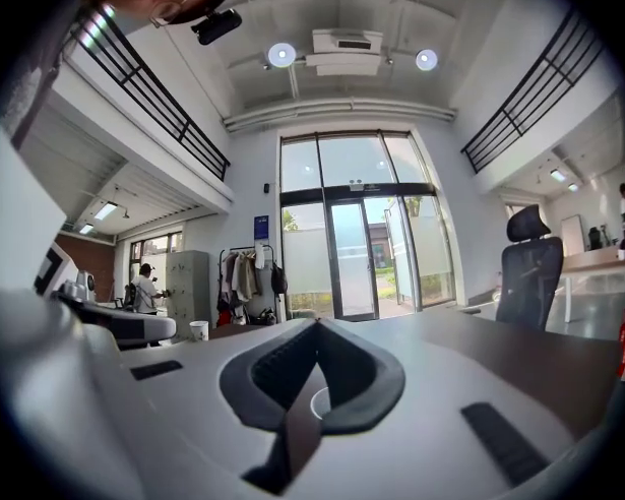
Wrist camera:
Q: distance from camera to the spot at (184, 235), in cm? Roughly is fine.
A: 300 centimeters
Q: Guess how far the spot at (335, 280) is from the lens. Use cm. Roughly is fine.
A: 277 centimeters
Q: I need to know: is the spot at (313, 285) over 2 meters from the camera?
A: Yep
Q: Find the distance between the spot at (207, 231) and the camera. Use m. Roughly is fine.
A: 2.94 meters
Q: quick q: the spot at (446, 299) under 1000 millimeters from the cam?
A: Nope
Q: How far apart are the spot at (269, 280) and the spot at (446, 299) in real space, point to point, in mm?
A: 3523 millimeters
